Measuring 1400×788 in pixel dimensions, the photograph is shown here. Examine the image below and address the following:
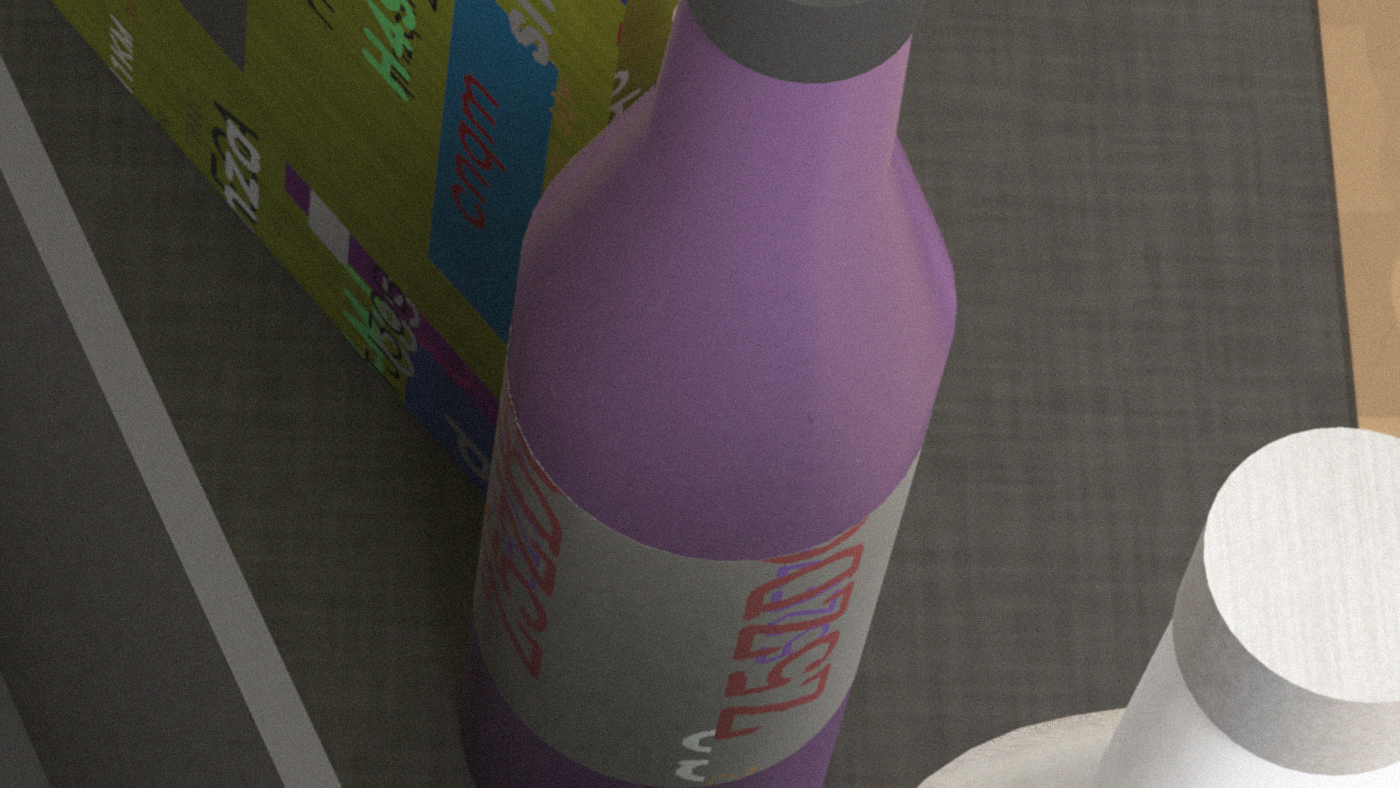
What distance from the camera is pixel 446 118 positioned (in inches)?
29.72

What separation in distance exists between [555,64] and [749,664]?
91 millimetres

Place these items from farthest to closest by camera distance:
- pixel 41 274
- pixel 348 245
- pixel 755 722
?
pixel 348 245 → pixel 755 722 → pixel 41 274

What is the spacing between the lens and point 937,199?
34.10 inches

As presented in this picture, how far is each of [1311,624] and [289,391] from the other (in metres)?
0.367

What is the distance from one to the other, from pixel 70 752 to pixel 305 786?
155 mm

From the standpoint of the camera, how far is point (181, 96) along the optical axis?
84.1 centimetres

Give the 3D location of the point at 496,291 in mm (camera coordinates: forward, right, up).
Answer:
(777, -31, 16)

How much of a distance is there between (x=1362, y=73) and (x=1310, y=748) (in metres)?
1.241

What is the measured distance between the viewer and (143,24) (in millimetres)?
837

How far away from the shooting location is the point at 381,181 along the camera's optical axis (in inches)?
31.09

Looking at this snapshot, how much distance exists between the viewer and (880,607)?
828mm

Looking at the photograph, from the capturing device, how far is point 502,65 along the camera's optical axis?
72.7 centimetres

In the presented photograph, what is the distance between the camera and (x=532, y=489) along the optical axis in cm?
71.1

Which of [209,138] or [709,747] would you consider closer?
[709,747]

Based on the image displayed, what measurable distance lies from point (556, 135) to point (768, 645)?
0.258ft

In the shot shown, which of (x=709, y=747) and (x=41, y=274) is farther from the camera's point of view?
(x=709, y=747)

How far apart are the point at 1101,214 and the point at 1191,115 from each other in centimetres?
2.7

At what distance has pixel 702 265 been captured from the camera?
656 millimetres

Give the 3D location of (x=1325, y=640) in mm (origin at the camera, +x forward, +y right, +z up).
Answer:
(492, 60, -24)

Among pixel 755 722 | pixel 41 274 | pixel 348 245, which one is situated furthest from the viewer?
pixel 348 245

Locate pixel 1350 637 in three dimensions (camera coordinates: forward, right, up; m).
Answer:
(0.492, 0.063, -0.023)

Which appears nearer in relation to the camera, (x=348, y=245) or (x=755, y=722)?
(x=755, y=722)
